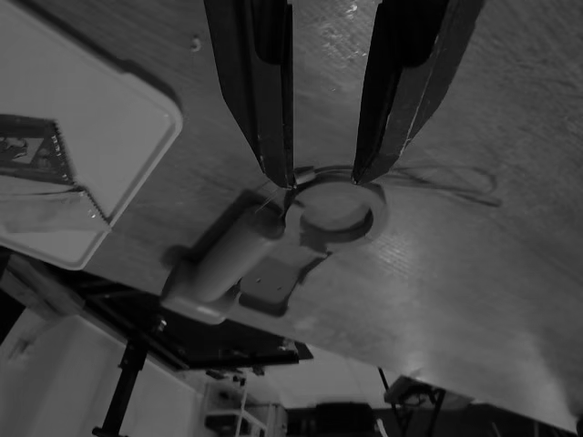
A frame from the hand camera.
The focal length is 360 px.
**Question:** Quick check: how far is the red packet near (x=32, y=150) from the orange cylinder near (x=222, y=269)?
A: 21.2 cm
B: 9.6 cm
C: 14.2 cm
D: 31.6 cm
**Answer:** C: 14.2 cm

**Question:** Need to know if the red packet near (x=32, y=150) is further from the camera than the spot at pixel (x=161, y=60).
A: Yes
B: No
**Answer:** A: Yes

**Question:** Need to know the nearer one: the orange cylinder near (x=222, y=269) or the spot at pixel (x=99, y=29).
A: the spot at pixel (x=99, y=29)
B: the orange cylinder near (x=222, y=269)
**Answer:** A: the spot at pixel (x=99, y=29)

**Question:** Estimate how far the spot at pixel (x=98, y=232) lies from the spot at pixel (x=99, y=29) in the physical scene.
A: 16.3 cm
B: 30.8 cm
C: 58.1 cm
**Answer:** A: 16.3 cm

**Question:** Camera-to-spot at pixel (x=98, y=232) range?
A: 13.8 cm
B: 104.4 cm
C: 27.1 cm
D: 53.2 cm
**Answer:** C: 27.1 cm

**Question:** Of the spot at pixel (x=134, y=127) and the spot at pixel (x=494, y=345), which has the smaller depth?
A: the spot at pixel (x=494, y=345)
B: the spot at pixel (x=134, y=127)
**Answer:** B: the spot at pixel (x=134, y=127)

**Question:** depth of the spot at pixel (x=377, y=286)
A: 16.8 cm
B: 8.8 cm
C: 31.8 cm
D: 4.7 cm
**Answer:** C: 31.8 cm

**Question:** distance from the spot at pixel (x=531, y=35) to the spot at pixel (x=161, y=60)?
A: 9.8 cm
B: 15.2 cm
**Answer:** B: 15.2 cm

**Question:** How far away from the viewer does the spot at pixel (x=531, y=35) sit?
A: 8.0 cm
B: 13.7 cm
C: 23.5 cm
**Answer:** B: 13.7 cm

